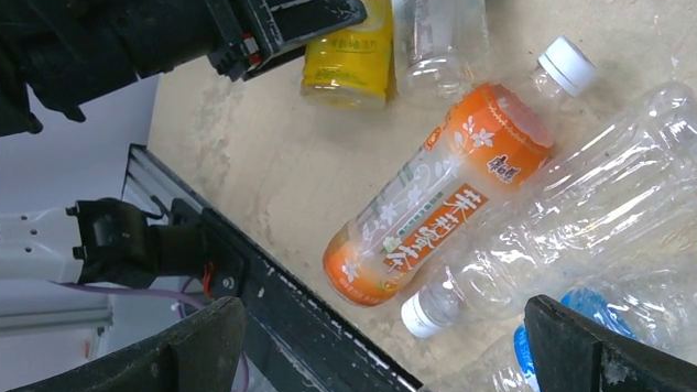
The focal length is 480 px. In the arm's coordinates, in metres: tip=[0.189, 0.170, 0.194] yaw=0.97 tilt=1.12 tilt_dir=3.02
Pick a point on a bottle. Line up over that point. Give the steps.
Bottle: pixel (468, 169)
Going straight down, the gripper lands at: (574, 287)
Gap right in the image ≈ -0.051 m
Gap up in the image ≈ 0.068 m
Image right, in the arm's axes = (cos(yaw), sin(yaw)) = (cos(0.97), sin(0.97)) = (0.565, 0.825)
Image up, in the arm's axes = (-sin(yaw), cos(yaw)) = (-0.825, 0.565)
Move = gap right * image right + gap up * image up = -0.051 * (0.565, 0.825) + 0.068 * (-0.825, 0.565) = (-0.085, -0.004) m
Target = tip + move = (0.189, 0.170) + (-0.085, -0.004) = (0.104, 0.166) m
Length of the move = sqrt((-0.085)^2 + (-0.004)^2) = 0.085 m
Already lined up (within 0.02 m)? 0.085 >= 0.02, so no
